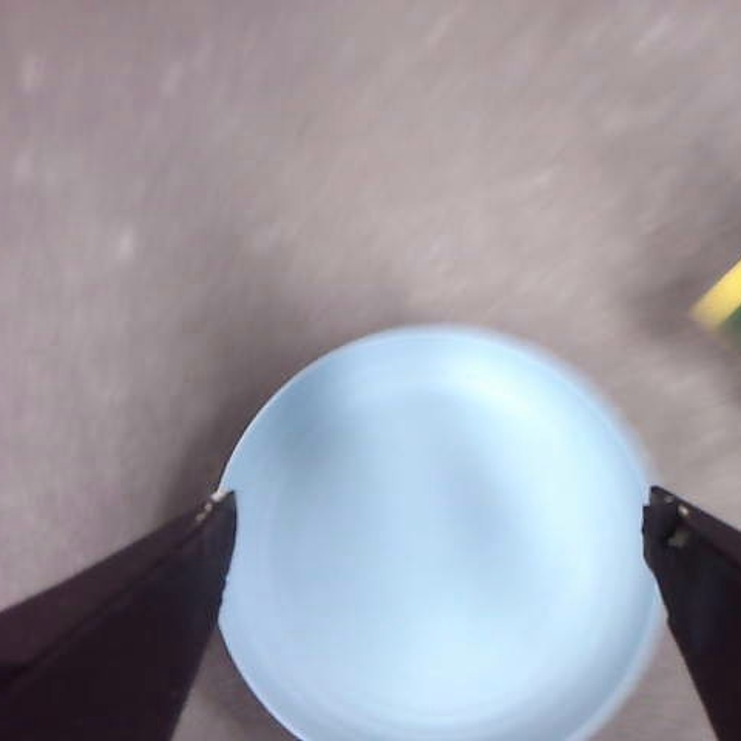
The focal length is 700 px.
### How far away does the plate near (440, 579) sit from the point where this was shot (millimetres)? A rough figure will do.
316 mm

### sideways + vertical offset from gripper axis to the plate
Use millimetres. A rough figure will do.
left: 0 mm, then down: 127 mm

